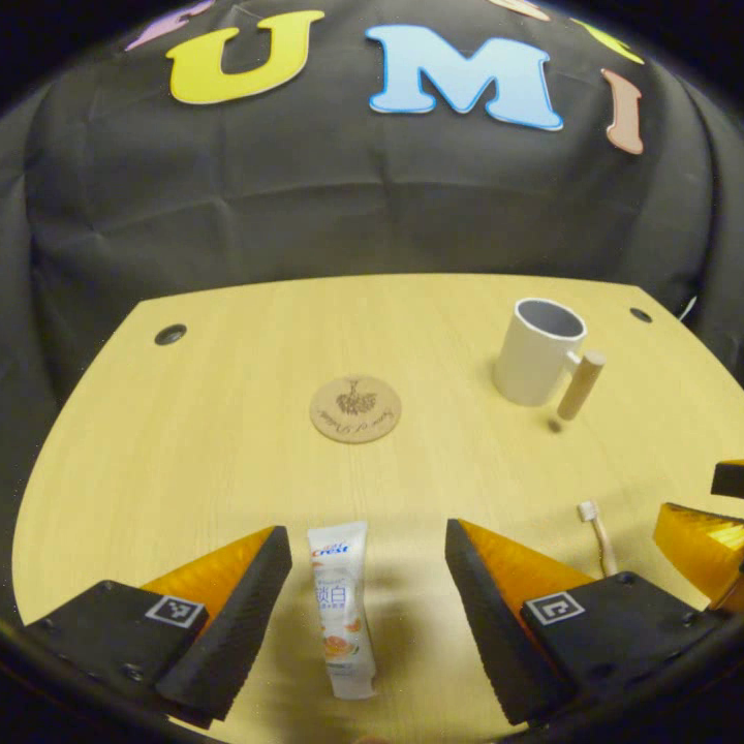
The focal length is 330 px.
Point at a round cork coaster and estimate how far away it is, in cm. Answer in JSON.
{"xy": [355, 401], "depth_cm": 38.7}
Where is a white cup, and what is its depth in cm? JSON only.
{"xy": [545, 334], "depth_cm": 30.3}
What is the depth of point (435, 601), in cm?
20.1
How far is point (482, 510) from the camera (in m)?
0.266
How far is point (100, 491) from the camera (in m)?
0.271
